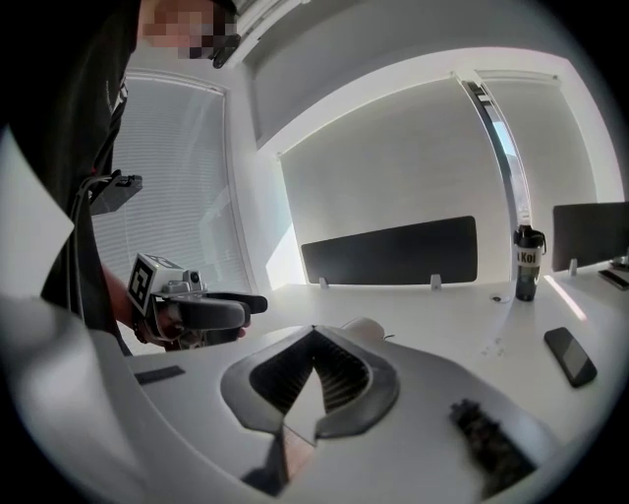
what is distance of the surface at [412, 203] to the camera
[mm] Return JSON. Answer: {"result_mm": 609}
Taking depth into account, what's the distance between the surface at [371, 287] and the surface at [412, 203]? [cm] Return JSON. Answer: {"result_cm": 44.2}
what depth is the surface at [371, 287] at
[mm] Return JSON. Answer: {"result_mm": 642}
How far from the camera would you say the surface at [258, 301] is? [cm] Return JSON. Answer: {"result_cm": 19.8}
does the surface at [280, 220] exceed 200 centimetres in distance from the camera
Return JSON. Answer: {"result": false}
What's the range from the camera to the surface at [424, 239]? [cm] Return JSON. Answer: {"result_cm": 46.6}
